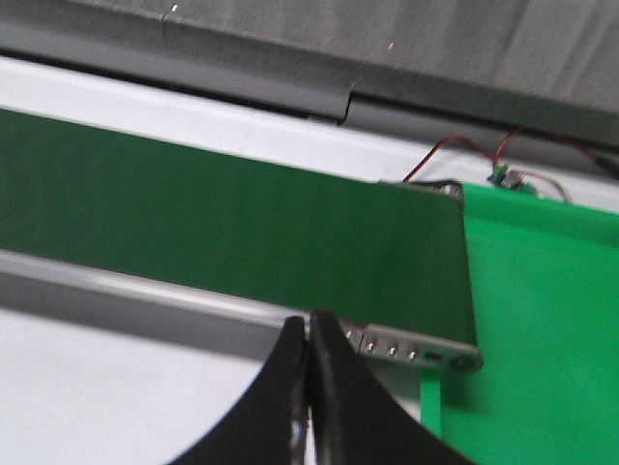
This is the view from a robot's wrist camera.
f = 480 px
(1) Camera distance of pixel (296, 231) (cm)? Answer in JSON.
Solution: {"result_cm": 37.1}
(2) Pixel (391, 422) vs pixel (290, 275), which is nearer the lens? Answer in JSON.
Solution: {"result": "pixel (391, 422)"}
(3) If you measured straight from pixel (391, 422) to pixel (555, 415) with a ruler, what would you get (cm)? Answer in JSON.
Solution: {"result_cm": 35.5}
